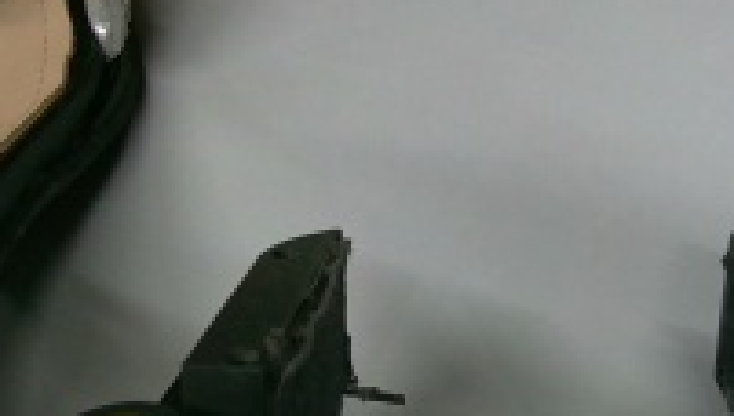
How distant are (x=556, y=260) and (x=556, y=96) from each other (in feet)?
0.111

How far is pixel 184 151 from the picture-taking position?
6.26 inches

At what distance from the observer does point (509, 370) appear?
0.115 metres

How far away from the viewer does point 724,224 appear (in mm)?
117

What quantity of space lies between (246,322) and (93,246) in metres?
0.084

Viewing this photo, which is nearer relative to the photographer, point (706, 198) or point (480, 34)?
point (706, 198)

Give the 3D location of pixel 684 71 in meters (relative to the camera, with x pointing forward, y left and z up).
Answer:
(0.135, -0.056, 0.024)

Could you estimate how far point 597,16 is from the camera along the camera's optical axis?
0.485ft

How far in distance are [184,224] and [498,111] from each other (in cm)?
6.0

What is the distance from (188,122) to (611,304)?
3.61 inches

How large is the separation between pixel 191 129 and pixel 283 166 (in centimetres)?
2.4

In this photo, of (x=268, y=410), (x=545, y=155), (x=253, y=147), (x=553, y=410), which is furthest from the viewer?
(x=253, y=147)

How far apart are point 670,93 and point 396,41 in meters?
0.055

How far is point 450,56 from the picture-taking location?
0.153m

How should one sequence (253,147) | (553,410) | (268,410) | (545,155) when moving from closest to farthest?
(268,410)
(553,410)
(545,155)
(253,147)

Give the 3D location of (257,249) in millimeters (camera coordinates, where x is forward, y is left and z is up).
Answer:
(141, 18, -7)

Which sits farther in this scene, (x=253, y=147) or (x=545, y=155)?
(x=253, y=147)

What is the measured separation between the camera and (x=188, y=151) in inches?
6.25

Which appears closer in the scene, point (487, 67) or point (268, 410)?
point (268, 410)

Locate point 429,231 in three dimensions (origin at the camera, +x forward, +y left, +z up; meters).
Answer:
(0.132, -0.011, -0.004)

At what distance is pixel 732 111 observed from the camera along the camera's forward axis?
0.128 metres

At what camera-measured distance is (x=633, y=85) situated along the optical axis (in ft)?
0.448

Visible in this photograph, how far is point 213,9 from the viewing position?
0.182 meters
